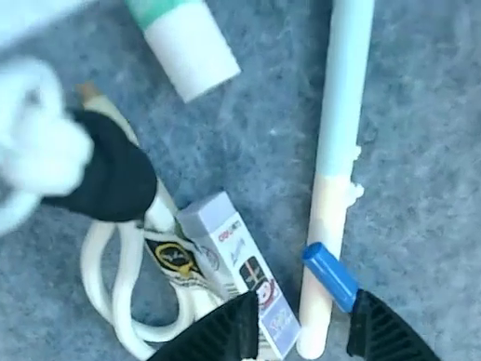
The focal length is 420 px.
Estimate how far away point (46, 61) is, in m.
0.128
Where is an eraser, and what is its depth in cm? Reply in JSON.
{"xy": [235, 269], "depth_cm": 13.3}
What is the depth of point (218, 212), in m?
0.133
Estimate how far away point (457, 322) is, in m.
0.165
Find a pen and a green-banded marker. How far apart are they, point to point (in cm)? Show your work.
Pen: at (340, 113), depth ≈ 13.0 cm
Green-banded marker: at (180, 42), depth ≈ 11.4 cm
Difference across the image ≈ 4.7 cm
Depth difference = 13.0 - 11.4 = 1.6 cm
Total distance = sqrt(difference across the image^2 + depth difference^2) = sqrt(4.7^2 + 1.6^2) = 5.0 cm
